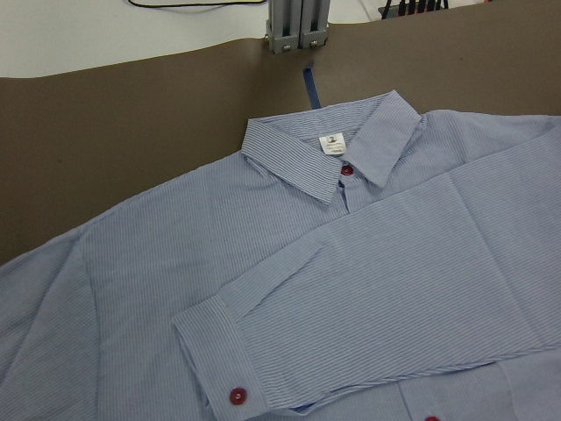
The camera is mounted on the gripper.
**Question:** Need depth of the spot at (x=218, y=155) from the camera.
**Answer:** The depth is 42.4 cm.

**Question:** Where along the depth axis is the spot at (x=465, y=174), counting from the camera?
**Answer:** Looks like 41.6 cm.

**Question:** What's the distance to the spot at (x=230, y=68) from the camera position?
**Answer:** Its depth is about 46.6 cm.

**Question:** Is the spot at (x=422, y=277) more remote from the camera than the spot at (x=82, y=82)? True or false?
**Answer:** False.

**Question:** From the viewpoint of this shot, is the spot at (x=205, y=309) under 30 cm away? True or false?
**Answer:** False.

